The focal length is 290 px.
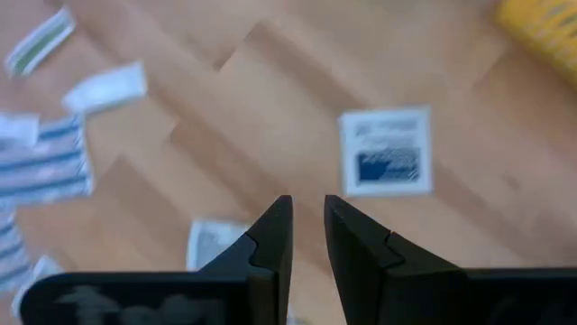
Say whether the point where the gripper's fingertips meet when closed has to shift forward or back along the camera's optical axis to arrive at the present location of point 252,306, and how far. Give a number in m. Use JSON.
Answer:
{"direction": "back", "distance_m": 0.073}

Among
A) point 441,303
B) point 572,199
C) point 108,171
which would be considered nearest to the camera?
point 441,303

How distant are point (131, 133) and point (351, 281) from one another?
0.589ft

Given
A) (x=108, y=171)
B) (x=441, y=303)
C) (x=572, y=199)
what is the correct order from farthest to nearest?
(x=108, y=171) > (x=572, y=199) > (x=441, y=303)

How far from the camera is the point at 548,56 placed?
15.8 cm

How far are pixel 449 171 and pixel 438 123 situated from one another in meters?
0.029

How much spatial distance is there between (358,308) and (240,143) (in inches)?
5.20

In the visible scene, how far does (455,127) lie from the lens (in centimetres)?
17.1

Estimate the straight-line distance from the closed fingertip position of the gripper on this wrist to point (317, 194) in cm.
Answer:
7.5

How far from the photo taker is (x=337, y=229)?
95 mm

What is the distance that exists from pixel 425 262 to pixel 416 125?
0.422 ft

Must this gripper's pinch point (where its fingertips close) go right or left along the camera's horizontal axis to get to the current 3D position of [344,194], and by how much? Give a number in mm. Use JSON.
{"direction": "right", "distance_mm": 25}

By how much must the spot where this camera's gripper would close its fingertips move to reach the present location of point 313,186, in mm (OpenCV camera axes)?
(6, -3, 75)

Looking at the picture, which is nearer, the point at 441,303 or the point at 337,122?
the point at 441,303

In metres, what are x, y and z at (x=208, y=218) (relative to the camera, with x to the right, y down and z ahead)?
(-0.051, 0.038, 0.194)

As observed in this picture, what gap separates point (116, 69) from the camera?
0.202 meters

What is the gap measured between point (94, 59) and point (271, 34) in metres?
0.127

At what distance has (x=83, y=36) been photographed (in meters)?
0.206

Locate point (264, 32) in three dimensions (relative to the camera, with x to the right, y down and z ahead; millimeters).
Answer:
(-14, -83, 187)

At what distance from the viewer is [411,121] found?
0.175 meters

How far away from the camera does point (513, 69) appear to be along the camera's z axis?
0.167 m

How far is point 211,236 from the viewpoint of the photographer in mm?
192

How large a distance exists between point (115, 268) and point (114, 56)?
0.148 meters

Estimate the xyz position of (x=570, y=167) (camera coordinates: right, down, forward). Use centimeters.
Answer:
(15.9, 0.3, 16.3)

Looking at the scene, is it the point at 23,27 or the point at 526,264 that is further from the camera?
the point at 23,27

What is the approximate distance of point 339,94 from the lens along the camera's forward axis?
0.594 ft
